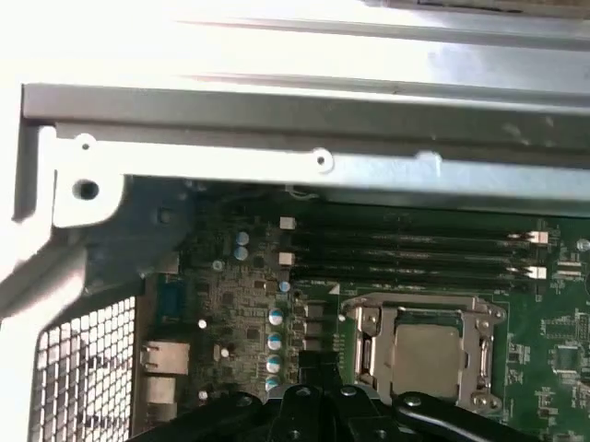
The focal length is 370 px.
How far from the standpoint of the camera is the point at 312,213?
8.86 inches

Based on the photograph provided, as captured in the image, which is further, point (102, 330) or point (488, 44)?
point (488, 44)

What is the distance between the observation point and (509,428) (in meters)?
0.093

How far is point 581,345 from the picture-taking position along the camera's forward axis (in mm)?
227

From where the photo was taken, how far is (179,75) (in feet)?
0.816

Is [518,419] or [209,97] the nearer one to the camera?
[209,97]

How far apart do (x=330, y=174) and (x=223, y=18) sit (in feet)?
0.739

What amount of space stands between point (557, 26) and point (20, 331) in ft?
1.124

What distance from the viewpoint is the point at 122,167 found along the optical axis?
7.8cm

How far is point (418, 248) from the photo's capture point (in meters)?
0.225

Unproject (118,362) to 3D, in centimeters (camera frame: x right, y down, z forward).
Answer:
(-8.3, 6.5, 17.2)

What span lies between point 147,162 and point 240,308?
16.1 cm

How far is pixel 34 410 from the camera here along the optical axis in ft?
0.313

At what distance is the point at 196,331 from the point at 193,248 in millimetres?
50

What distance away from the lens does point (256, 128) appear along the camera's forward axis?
7.6cm

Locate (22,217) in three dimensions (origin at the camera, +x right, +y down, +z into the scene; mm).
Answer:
(-59, -2, 79)

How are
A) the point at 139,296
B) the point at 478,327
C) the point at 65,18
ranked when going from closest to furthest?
1. the point at 139,296
2. the point at 478,327
3. the point at 65,18

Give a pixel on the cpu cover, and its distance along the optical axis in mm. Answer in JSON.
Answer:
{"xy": [481, 345], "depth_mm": 220}
